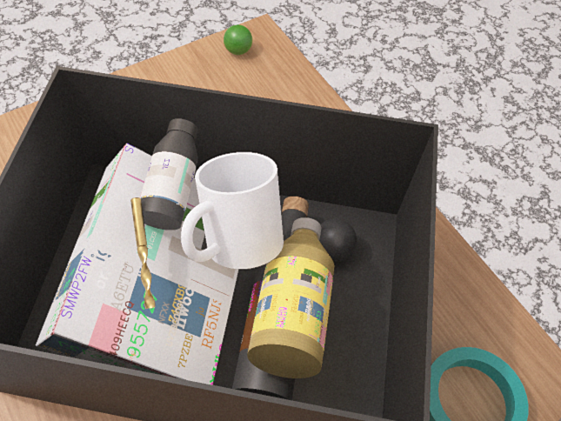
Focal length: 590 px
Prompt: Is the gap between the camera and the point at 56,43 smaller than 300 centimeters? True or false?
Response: true

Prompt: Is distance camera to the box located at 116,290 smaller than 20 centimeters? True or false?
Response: false

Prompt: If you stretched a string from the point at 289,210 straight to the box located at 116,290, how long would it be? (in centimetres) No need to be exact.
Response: 23 centimeters

